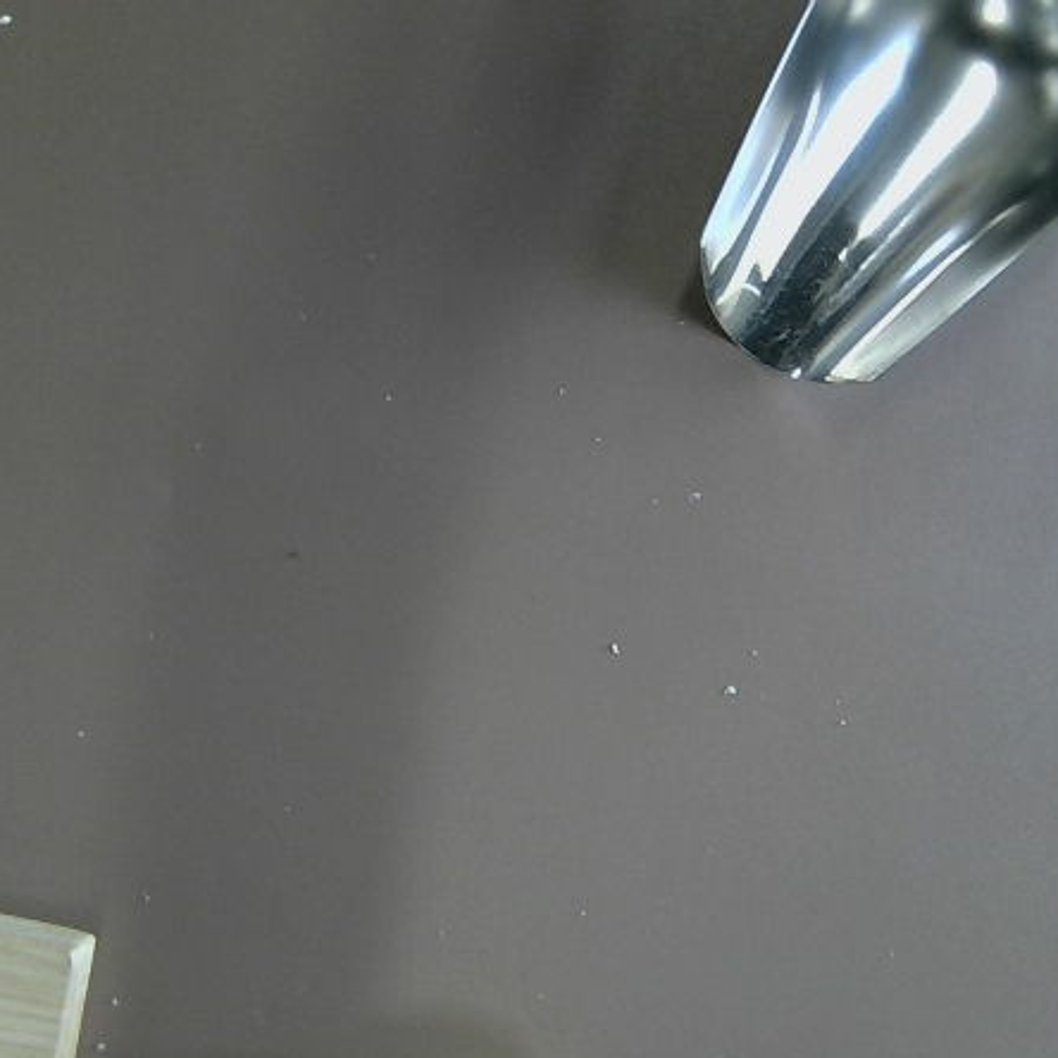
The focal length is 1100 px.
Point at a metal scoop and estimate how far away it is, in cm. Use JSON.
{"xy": [920, 179], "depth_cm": 32.4}
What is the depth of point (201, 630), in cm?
35.2
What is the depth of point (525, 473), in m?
0.350
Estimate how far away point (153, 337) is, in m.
0.345
